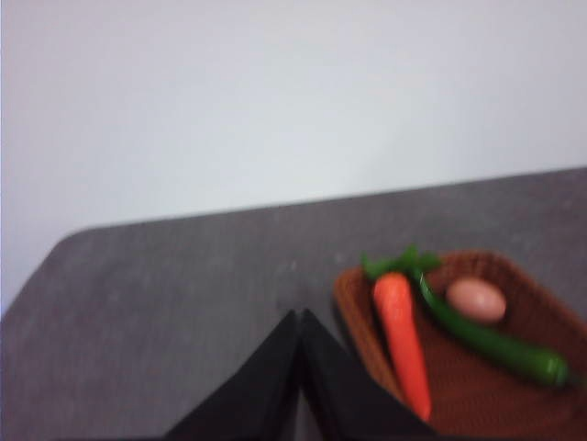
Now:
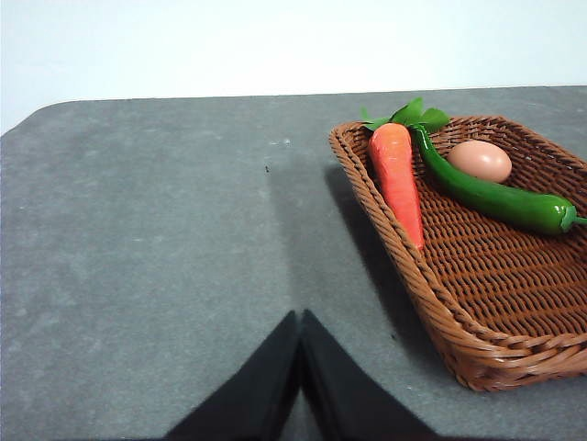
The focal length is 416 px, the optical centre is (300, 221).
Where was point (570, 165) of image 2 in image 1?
[557, 313]
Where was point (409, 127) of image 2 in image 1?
[407, 271]
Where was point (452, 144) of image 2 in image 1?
[448, 281]
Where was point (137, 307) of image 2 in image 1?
out of view
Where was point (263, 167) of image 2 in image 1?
[274, 303]
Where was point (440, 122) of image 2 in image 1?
[435, 264]
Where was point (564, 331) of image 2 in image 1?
out of view
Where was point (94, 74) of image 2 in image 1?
[110, 204]
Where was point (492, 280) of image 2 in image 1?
out of view
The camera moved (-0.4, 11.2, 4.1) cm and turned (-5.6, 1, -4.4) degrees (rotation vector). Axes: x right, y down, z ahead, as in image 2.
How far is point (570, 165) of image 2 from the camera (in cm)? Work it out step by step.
Match in image 1: (557, 313)
Lens distortion: small
Without the rotation = (557, 313) rotated by (5.6, -1, 4.4) degrees = (536, 289)
Disparity in y = 289 − 165 = 124 px
Pixels from centre = 289 − 221 = 68 px
Depth = (focal length × move down − pixels from centre × move ahead) ÷ disparity = (416 × 11.2 − 68 × 4.1) ÷ 124 = (4659.2 − 278.8) ÷ 124 = 4380.4 ÷ 124 = 35.3 cm
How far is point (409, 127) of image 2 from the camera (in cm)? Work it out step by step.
Match in image 1: (407, 271)
Lens distortion: small
Without the rotation = (407, 271) rotated by (5.6, -1, 4.4) degrees = (396, 238)
Disparity in y = 238 − 127 = 111 px
Pixels from centre = 238 − 221 = 17 px
Depth = (focal length × move down − pixels from centre × move ahead) ÷ disparity = (416 × 11.2 − 17 × 4.1) ÷ 111 = (4659.2 − 69.7) ÷ 111 = 4589.5 ÷ 111 = 41.3 cm
